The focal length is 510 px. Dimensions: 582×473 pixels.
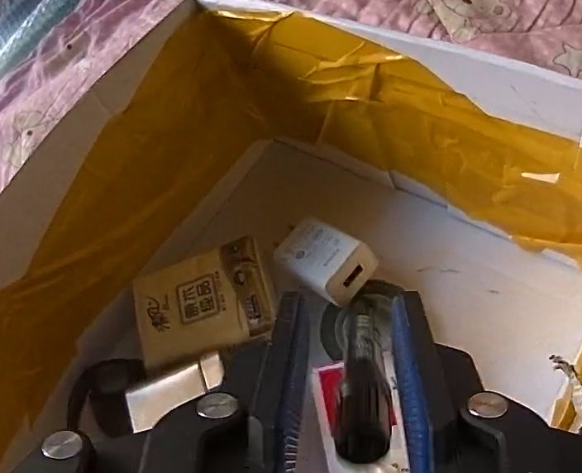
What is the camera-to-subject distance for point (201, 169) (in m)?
0.290

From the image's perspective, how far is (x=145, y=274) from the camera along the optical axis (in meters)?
0.288

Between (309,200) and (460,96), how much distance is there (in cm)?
13.2

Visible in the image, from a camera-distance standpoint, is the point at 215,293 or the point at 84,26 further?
the point at 84,26

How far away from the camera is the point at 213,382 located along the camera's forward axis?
8.19 inches

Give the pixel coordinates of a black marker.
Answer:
(364, 380)

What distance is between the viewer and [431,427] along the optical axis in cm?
7.5

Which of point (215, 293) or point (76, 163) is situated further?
point (215, 293)

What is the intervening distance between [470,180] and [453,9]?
0.173 meters

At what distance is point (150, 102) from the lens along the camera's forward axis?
243 mm

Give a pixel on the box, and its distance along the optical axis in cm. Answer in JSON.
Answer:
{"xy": [517, 91], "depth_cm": 15.5}

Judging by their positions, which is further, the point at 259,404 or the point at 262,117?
the point at 262,117

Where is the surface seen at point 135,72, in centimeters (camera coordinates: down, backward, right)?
(-7.6, -22.8, -7.6)

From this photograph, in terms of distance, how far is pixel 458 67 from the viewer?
16.5 centimetres

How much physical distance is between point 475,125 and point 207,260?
5.94 inches

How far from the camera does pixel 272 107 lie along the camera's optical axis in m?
0.282

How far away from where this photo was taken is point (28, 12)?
0.582 meters

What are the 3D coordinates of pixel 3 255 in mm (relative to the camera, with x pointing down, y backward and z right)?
(12, -213, -135)

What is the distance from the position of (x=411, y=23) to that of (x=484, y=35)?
5.3 centimetres
